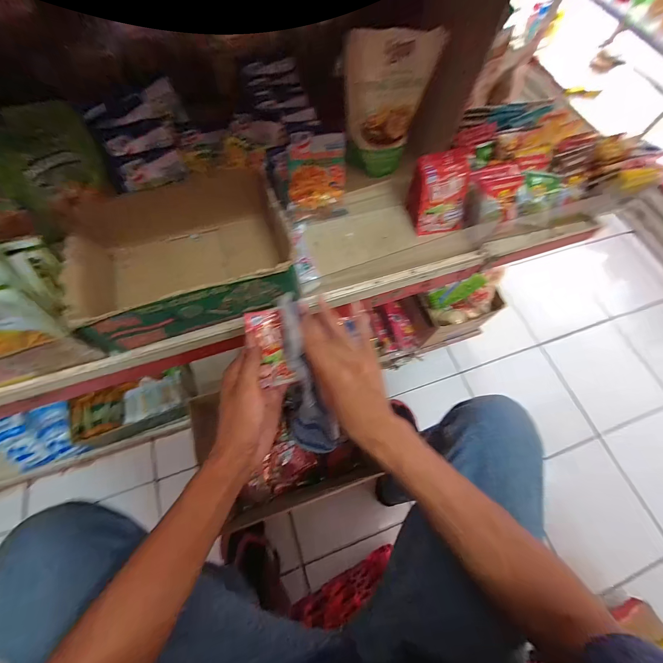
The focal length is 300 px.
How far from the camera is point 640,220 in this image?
3.795 ft

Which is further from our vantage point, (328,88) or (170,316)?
(328,88)

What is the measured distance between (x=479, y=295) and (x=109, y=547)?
2.740 ft

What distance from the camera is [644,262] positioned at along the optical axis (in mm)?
1165

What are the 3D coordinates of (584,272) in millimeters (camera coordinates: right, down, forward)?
(1172, -273, 1382)

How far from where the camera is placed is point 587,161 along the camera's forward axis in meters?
0.507

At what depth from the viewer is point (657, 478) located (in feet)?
3.084

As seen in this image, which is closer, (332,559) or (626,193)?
(626,193)

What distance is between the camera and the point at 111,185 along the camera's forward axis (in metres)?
0.449

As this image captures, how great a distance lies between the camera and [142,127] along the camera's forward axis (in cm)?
47.6

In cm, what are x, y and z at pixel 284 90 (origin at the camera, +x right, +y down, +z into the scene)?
(-7.5, -38.7, 48.1)

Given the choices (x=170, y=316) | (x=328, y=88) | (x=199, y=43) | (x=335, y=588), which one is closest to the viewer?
(x=170, y=316)

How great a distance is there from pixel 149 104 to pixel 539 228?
0.659m

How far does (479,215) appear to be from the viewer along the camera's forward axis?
469mm

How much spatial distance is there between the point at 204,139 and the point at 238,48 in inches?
6.17

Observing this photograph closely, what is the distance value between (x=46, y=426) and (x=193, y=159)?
69.3 centimetres

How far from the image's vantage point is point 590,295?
4.566 ft

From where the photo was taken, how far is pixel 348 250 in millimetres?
468

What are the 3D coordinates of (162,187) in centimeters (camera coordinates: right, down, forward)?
(-27.1, -23.0, 47.8)

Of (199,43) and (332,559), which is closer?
(199,43)

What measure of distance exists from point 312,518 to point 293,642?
0.409m

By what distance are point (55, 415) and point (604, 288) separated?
6.561 feet

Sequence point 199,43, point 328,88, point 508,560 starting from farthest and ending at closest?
point 328,88, point 199,43, point 508,560
